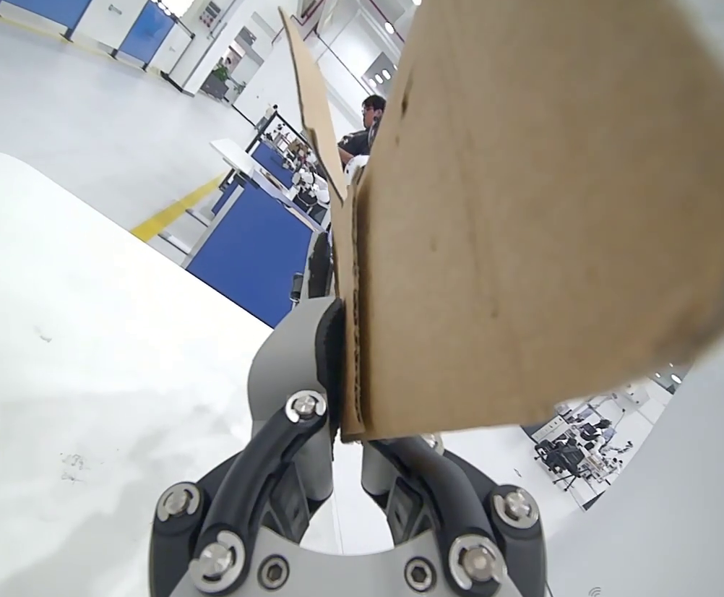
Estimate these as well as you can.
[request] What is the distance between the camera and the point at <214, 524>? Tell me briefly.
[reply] Somewhere near 2.3 in.
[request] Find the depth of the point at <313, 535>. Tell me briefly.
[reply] 13.9 in, roughly.
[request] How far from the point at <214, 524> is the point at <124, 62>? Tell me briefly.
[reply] Estimated: 238.7 in.
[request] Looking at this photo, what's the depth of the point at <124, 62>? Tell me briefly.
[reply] Around 170.9 in.
